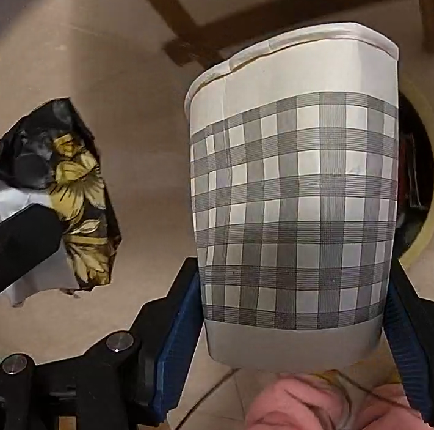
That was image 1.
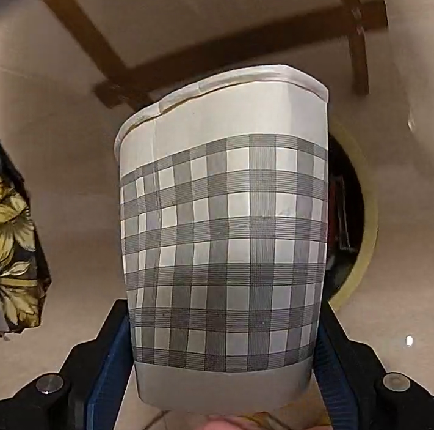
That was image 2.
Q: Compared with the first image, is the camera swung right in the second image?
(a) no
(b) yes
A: (b) yes
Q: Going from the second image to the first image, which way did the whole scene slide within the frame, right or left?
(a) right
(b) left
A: (a) right
